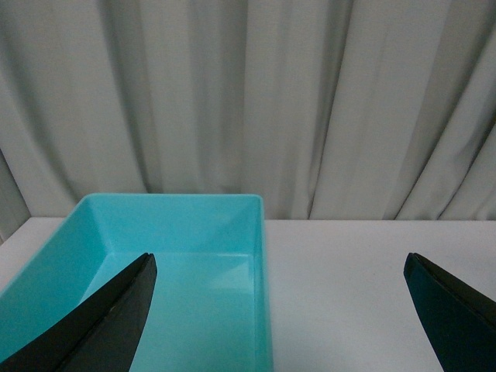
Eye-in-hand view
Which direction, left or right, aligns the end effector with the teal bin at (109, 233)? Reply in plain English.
Measured against the claw, the teal bin at (109, 233) lies left.

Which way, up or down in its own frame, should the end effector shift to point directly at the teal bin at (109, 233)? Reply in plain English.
To aim directly at the teal bin at (109, 233), the end effector must shift, in its own frame, down.

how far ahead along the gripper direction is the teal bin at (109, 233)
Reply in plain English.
Depth-wise, along the approach, the teal bin at (109, 233) lies in front of the fingers by 0.277m.

